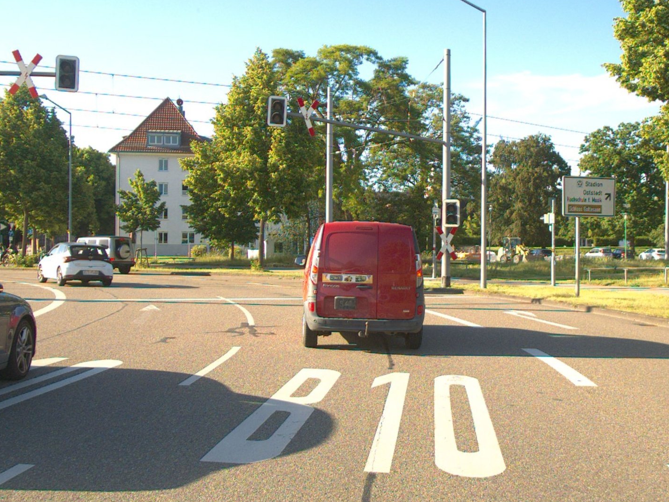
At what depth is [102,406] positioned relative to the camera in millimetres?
6897

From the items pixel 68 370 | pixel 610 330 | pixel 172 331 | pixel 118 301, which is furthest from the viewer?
pixel 118 301

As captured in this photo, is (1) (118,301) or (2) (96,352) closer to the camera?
(2) (96,352)

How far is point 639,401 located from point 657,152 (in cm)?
2690

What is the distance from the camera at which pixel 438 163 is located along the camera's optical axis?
58.9 m

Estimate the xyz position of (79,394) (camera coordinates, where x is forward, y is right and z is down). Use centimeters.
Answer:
(735, -243, 131)

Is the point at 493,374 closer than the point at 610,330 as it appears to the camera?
Yes

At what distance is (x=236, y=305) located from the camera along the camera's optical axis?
1834cm

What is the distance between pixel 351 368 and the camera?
9174mm

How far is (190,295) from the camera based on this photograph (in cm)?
2173

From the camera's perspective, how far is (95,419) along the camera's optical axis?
6486 mm

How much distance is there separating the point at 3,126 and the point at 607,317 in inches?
1721

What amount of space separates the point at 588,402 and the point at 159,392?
13.8 ft

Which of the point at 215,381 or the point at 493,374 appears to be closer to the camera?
the point at 215,381

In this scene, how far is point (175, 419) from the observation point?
21.3 feet

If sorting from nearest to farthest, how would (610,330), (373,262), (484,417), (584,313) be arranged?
(484,417)
(373,262)
(610,330)
(584,313)

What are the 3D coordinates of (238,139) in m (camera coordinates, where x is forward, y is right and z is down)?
(40.21, -5.06, -5.63)

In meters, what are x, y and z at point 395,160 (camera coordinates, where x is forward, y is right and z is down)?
(57.73, 4.65, -6.55)

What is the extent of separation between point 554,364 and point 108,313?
956 centimetres

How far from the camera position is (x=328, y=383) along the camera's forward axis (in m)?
8.23

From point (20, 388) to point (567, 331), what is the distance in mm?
9501

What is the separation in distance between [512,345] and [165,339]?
5339 mm

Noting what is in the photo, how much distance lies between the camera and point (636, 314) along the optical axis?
1709cm
